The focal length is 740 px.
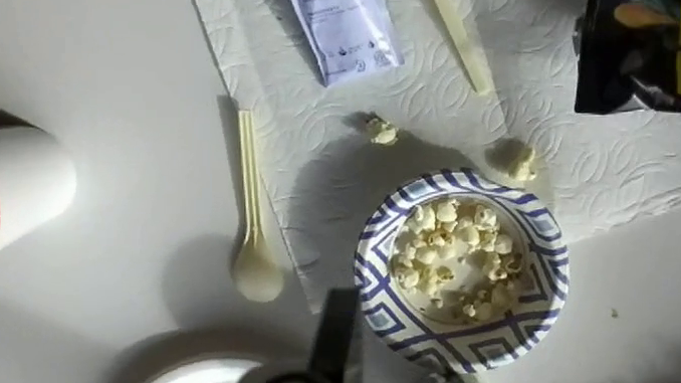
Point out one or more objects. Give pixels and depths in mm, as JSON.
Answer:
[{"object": "popcorn bowl", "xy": [543, 243], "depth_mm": 501}, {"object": "red-white mug", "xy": [22, 171], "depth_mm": 508}, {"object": "pale plastic spoon", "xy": [252, 207], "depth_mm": 558}, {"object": "small packet", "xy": [347, 27], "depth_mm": 510}]

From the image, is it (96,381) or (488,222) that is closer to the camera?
(488,222)

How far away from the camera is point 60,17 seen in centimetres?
55.7

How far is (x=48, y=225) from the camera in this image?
59.1 cm

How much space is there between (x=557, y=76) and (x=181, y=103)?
0.271m

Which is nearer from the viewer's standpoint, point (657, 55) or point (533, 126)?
point (657, 55)

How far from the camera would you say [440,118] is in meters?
0.525

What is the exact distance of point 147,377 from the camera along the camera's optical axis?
60.4 centimetres

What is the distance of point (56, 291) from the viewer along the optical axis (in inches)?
23.67

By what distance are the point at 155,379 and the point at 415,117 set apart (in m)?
0.287

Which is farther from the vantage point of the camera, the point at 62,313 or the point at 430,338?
the point at 62,313

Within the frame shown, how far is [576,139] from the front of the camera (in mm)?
513

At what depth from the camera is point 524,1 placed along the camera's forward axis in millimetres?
503

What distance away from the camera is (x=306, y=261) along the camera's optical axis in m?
0.563

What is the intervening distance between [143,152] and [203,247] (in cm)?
8.3

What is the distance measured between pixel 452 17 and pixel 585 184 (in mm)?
152

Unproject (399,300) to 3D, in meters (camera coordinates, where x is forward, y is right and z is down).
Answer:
(0.531, 0.043, 0.079)

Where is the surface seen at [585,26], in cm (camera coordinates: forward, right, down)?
(46.9, 15.9, -10.7)
